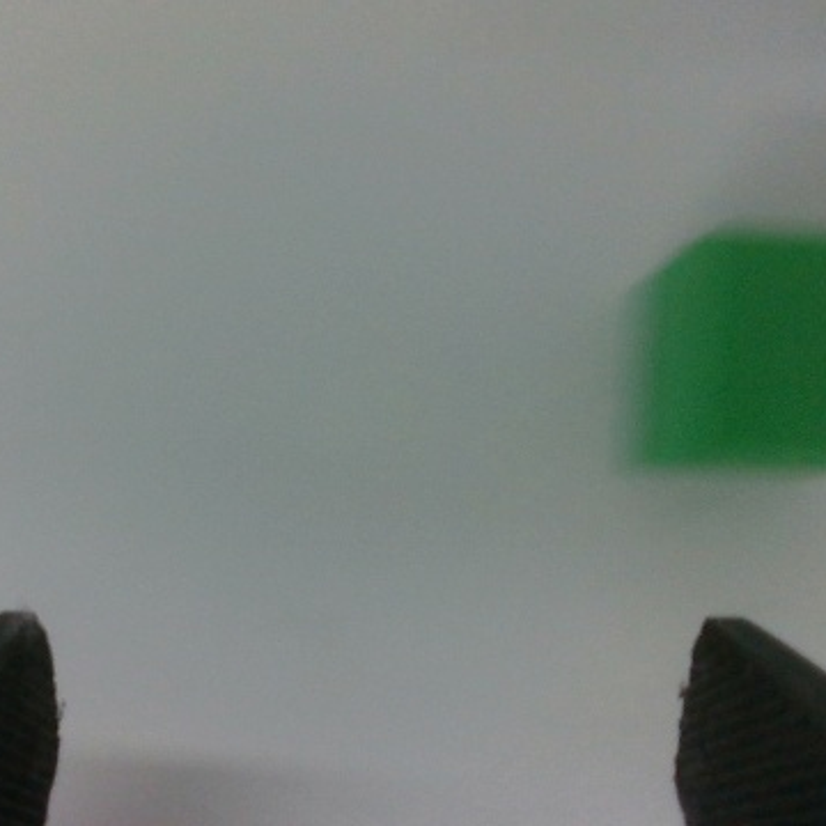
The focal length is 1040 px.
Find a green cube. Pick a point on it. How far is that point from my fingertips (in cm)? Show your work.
Where the fingertips would meet: at (372, 687), depth ~ 11.9 cm
Green cube: at (781, 324), depth ~ 22.4 cm
Ahead = object depth - fingertip depth = 22.4 - 11.9 = 10.5 cm
Right of the fingertips ~ 9.4 cm
Down from the fingertips ~ -5.0 cm
Straight-line distance = sqrt(ahead**2 + right**2 + down**2) = sqrt(10.5**2 + 9.4**2 + (-5.0)**2) = 15.0 cm
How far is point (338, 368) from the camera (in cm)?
28.1
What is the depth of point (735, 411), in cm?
22.7
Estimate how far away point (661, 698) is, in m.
0.279
